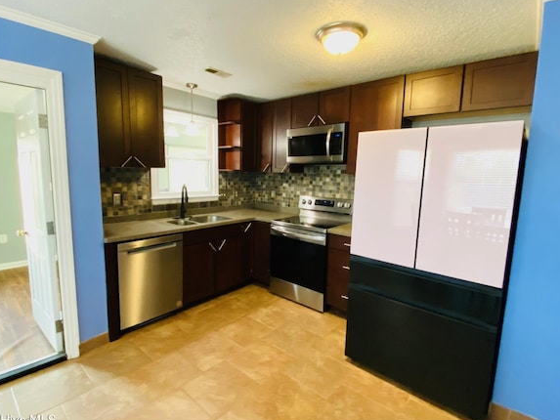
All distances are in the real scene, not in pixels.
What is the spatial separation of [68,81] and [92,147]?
468 millimetres

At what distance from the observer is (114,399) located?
1.79 metres

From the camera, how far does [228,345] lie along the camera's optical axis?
7.95 ft

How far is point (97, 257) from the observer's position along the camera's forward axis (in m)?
2.20

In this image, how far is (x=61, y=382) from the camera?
1.90 meters

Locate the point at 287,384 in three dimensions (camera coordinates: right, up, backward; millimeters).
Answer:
(51, -1228, -2012)

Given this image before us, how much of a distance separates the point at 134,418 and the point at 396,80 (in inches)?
132

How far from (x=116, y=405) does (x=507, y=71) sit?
3.65 metres

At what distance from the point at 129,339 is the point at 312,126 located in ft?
9.33

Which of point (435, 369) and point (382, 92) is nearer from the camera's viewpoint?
point (435, 369)

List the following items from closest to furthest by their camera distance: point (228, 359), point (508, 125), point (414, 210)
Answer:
point (508, 125) < point (414, 210) < point (228, 359)

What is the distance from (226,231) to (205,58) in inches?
70.0

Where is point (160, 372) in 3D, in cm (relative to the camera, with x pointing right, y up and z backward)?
(-88, -119, -205)

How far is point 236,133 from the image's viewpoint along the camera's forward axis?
3.74 m

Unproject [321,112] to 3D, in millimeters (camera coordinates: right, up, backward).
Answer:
(466, 1121, -3264)

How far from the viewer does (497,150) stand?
158cm

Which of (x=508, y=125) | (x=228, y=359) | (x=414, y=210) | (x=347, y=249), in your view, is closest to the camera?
(x=508, y=125)

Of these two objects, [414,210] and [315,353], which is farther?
[315,353]

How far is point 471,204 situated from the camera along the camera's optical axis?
1.67m

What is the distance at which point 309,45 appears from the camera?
6.93 feet

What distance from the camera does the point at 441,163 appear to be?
1.75 metres

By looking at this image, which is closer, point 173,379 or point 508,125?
point 508,125

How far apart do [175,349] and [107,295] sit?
0.72 metres
